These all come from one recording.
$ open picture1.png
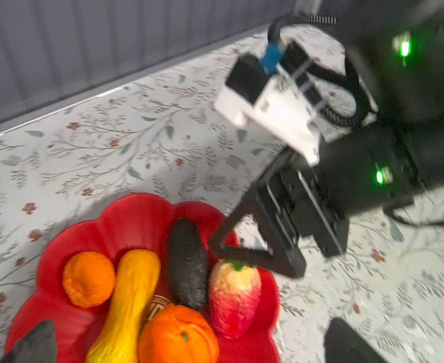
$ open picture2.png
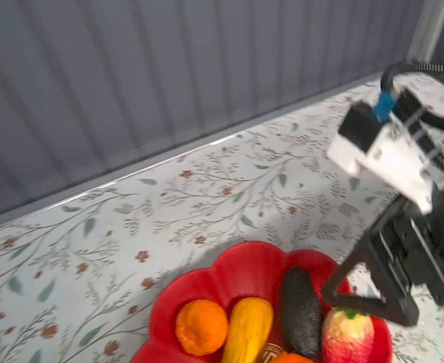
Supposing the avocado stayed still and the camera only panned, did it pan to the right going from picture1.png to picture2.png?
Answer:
No
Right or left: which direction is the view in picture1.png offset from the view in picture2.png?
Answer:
Right
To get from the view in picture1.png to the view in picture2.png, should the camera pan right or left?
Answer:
Left
